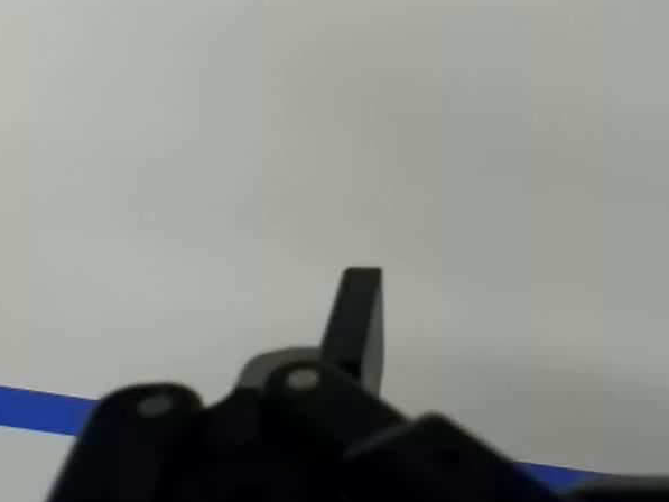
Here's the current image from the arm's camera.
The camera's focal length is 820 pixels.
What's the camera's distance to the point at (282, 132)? roughly 45.4 centimeters
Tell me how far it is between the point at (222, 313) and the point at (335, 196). roughly 9.3 centimeters
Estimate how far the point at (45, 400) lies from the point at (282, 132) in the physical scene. roughly 20.7 centimeters
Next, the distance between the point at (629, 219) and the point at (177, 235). roughly 25.5 centimeters
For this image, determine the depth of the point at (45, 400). roughly 50.2 centimeters
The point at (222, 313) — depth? roughly 48.2 centimeters
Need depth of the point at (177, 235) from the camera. roughly 47.2 centimeters
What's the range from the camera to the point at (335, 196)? roughly 46.2 centimeters
